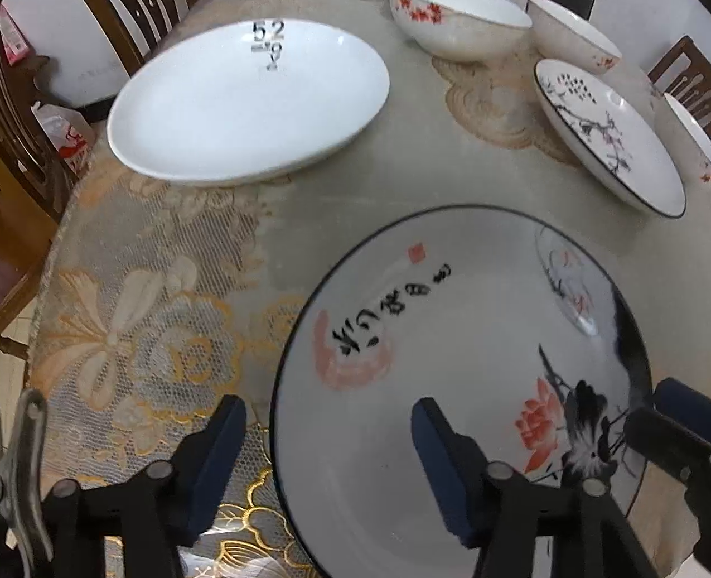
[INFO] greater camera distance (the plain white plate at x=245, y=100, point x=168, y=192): the plain white plate at x=245, y=100
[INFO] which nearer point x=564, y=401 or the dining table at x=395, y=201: point x=564, y=401
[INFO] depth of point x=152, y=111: 17.3 cm
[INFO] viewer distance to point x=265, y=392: 13.6 cm
